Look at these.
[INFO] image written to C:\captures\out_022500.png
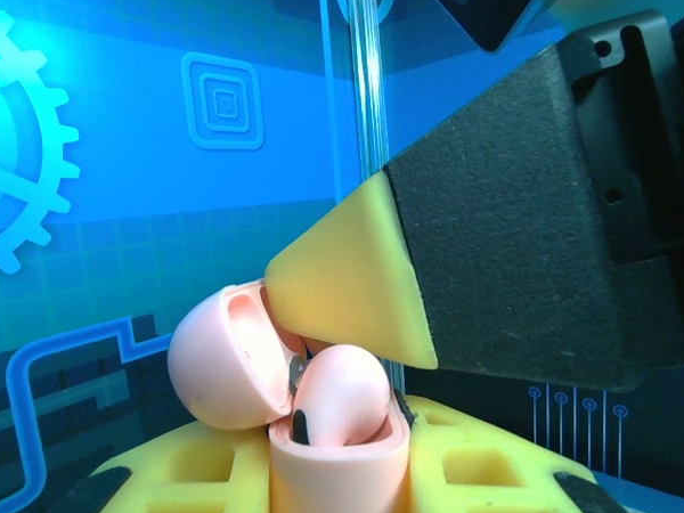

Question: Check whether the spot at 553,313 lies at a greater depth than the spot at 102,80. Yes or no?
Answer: No

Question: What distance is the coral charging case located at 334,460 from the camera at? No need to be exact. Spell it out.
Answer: Six centimetres

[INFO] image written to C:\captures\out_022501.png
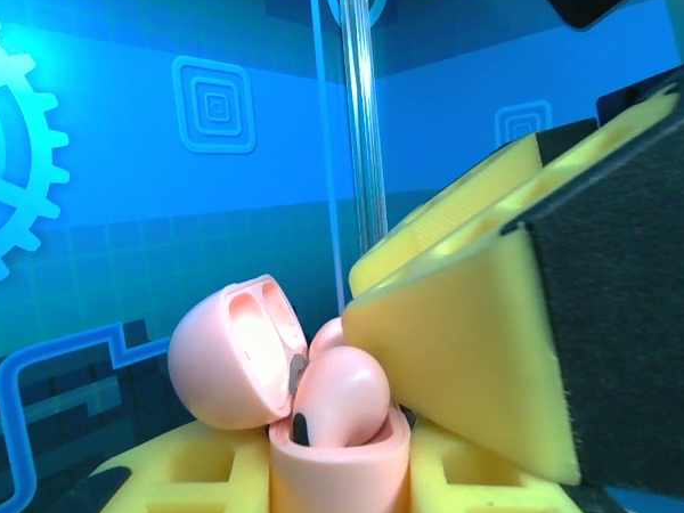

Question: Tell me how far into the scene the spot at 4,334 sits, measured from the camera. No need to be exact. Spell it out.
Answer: Forty centimetres

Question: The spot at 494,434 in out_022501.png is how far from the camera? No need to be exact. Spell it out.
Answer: Six centimetres

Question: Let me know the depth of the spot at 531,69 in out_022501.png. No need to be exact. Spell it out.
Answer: Fifty-nine centimetres

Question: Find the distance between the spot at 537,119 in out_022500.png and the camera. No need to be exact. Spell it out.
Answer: Seven centimetres

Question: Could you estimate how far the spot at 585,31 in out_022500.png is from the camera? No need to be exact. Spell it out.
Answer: Eight centimetres

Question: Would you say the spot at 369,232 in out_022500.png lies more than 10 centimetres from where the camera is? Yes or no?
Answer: No

